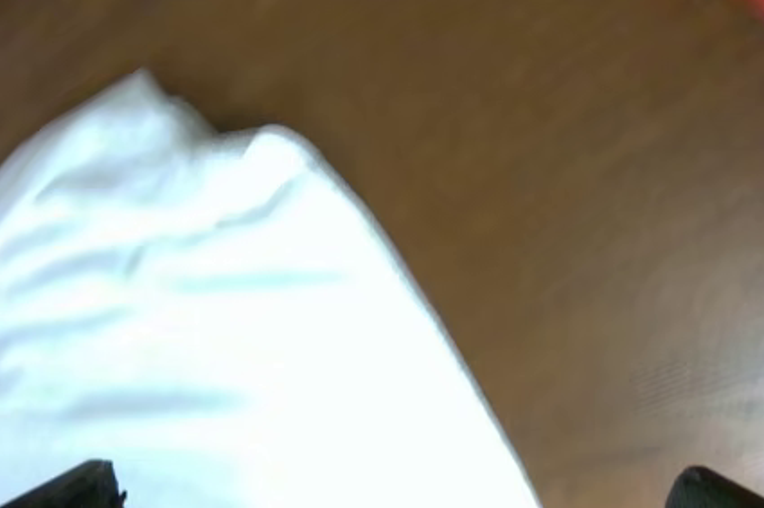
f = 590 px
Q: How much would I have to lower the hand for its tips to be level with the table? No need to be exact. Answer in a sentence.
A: The tips are 191 millimeters up.
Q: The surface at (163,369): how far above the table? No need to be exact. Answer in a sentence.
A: Its height is 0 millimeters.
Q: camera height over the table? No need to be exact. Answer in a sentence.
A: The camera is at 276 millimeters.
